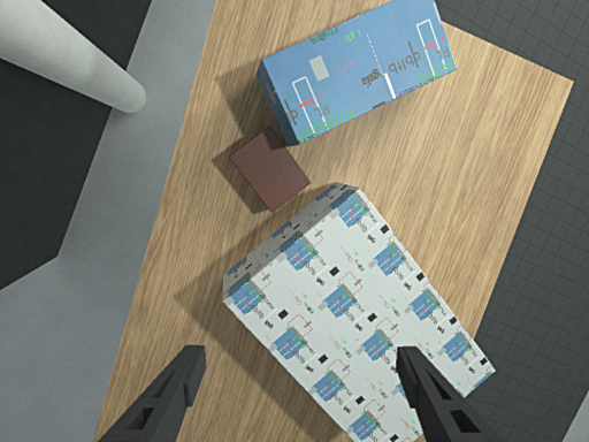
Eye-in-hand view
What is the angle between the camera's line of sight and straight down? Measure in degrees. 14°
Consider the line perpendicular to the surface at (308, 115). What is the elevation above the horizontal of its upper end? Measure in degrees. 90°
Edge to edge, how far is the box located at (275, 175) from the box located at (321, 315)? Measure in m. 0.020 meters
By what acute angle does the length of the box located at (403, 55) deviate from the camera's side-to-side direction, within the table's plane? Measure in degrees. 25°
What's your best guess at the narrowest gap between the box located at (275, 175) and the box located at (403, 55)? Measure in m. 0.006 meters
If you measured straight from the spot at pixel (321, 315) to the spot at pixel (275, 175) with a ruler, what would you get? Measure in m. 0.134 meters
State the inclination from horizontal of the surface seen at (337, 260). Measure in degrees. 0°
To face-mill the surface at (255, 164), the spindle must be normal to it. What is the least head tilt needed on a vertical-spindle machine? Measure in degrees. 0°
